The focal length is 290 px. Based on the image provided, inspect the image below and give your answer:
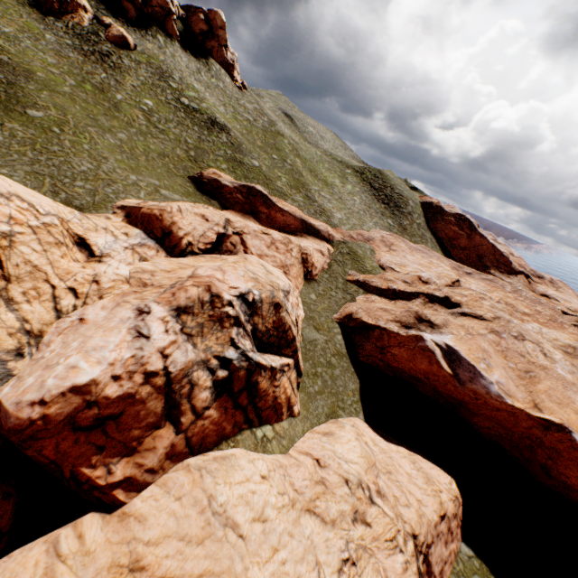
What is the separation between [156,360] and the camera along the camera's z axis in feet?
43.1

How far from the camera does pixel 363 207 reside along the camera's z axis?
169ft

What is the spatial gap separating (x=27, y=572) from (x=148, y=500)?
3.72 meters

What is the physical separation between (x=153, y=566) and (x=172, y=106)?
148ft

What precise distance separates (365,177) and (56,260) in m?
56.9

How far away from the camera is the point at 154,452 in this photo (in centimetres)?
1239

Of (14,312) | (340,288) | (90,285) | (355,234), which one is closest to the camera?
(14,312)

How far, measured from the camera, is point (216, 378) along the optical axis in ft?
46.2

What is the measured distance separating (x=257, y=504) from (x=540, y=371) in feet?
95.1

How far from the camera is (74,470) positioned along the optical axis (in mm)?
11227

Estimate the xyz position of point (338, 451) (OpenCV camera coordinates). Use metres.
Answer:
(2.85, 9.38, 16.72)

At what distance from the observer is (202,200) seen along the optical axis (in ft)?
101

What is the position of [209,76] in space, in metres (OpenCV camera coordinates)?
(-13.82, -36.77, 49.97)

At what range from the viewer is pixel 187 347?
14055 mm

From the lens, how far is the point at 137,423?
12.4 metres

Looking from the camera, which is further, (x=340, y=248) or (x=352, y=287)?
(x=340, y=248)

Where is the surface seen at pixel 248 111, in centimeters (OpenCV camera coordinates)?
(-716, -3162, 5150)

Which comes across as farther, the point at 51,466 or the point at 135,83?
the point at 135,83

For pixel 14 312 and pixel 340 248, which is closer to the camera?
pixel 14 312

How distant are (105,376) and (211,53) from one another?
2467 inches

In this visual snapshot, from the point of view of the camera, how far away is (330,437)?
18.1 meters

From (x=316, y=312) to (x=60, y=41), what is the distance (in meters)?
43.6

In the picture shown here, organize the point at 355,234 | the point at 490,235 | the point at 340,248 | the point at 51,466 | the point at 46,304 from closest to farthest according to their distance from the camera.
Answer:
the point at 51,466 → the point at 46,304 → the point at 340,248 → the point at 355,234 → the point at 490,235
